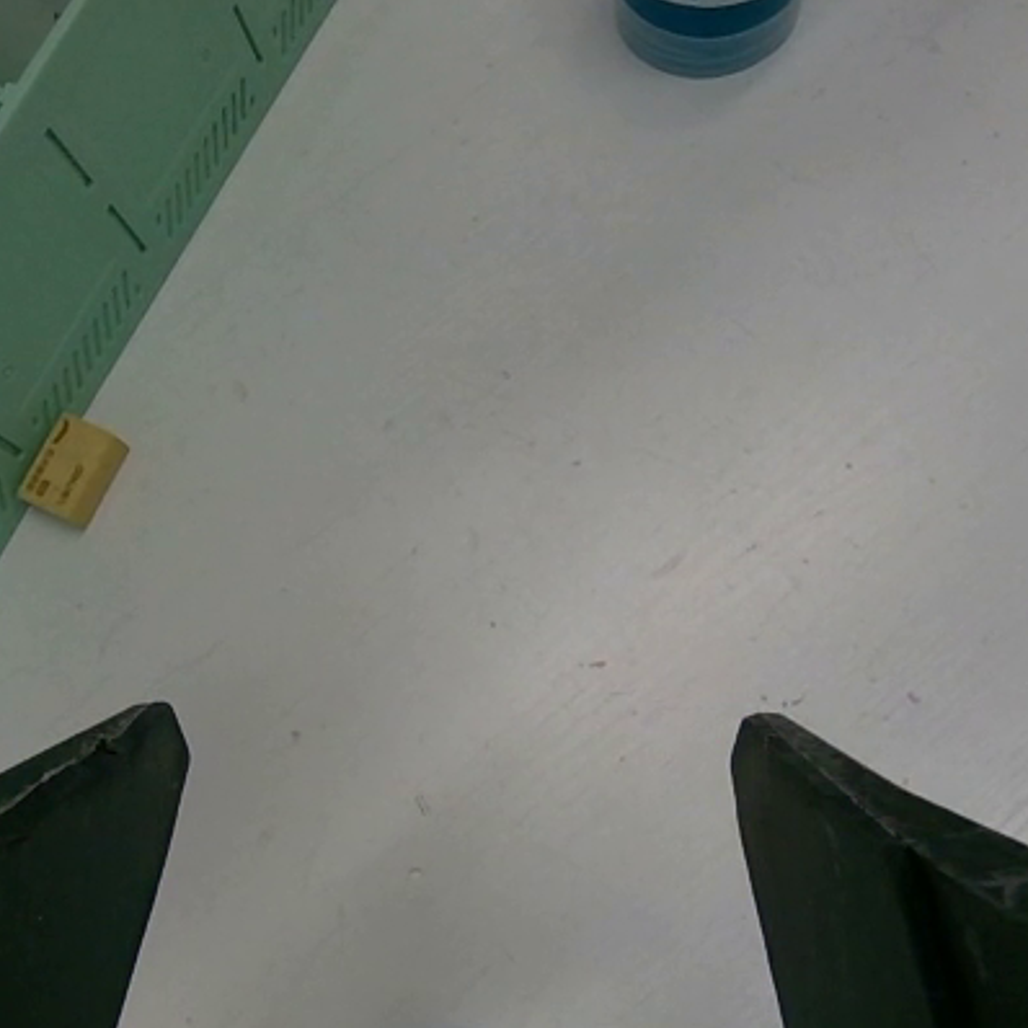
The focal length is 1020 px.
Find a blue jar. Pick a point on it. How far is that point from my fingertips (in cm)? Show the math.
Where the fingertips would meet: at (452, 733), depth ≈ 14.9 cm
Blue jar: at (683, 29), depth ≈ 32.4 cm
Forward = object depth - fingertip depth = 32.4 - 14.9 = 17.5 cm
Right of the fingertips ≈ 6.8 cm
Down from the fingertips ≈ -20.7 cm
Total distance = sqrt(forward^2 + right^2 + down^2) = sqrt(17.5^2 + 6.8^2 + (-20.7)^2) = 27.9 cm
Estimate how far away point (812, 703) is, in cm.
29.1
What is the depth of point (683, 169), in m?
0.34
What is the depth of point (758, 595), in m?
0.30
